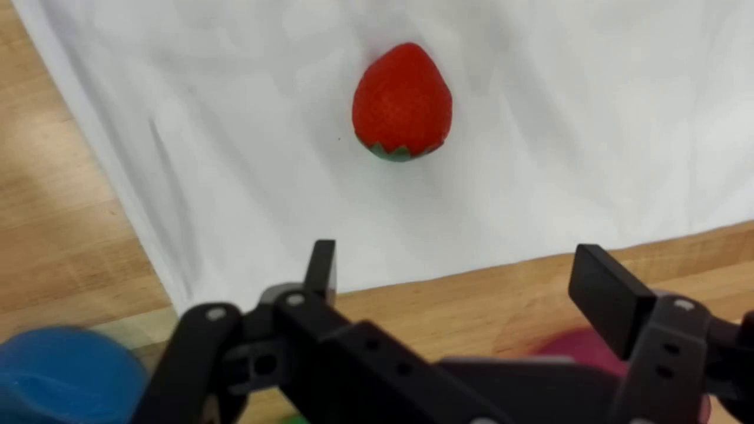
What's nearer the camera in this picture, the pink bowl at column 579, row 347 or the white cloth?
the white cloth
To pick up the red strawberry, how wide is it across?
5 cm
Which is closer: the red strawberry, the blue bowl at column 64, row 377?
the red strawberry
